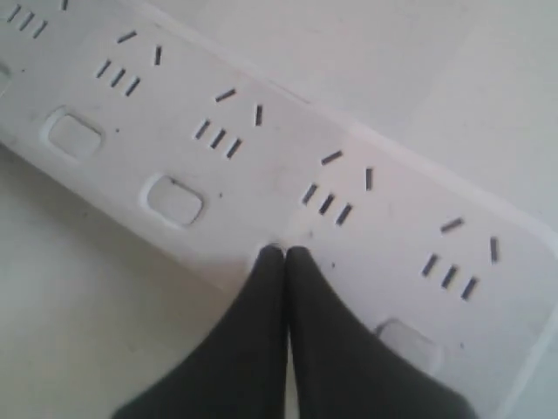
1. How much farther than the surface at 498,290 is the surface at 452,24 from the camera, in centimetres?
5.0 cm
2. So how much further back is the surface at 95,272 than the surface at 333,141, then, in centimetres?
2.6 cm
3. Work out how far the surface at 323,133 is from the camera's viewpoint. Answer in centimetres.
13.0 cm
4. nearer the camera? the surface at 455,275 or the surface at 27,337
the surface at 455,275
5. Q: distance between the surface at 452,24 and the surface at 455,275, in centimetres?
10.2 cm
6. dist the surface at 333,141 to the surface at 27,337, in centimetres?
12.5 cm
